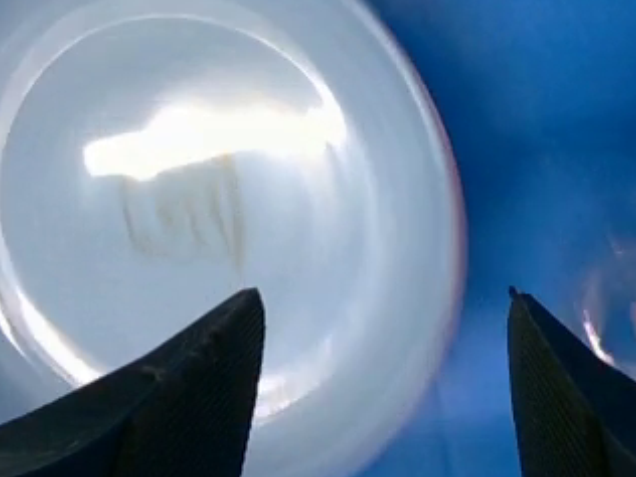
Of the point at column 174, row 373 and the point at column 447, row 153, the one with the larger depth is the point at column 447, row 153.
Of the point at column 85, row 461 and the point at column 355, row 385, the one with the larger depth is the point at column 355, row 385.
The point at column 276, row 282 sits 26 centimeters from the camera.
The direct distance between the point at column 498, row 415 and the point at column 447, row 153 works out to 11 centimeters.
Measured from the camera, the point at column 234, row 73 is 25 centimeters away.
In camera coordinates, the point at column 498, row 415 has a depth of 28 centimeters.
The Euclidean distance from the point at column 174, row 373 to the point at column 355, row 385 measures 15 centimeters.
